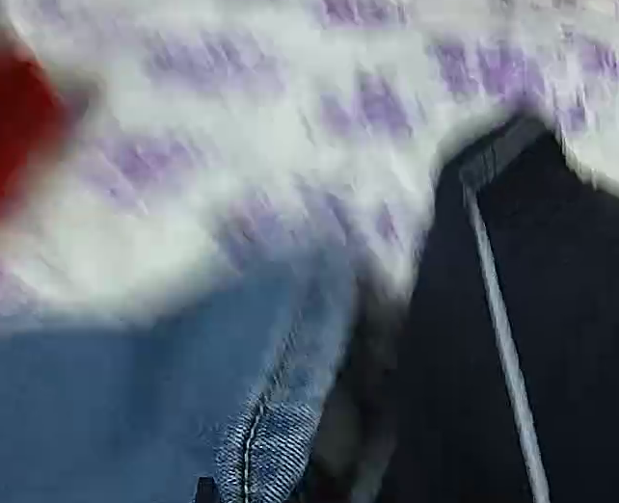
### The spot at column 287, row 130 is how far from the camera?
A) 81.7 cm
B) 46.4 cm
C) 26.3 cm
C

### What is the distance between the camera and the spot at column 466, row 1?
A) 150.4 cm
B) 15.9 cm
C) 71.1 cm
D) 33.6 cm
D

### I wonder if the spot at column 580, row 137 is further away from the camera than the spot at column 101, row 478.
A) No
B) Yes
B

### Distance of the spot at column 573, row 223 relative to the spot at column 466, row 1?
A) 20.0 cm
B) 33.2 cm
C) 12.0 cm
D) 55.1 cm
A

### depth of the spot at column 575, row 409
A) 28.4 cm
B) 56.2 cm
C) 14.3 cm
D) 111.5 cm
C

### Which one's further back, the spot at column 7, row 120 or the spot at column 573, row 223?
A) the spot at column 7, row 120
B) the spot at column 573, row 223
A

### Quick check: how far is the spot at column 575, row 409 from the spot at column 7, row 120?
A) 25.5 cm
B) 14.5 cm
A

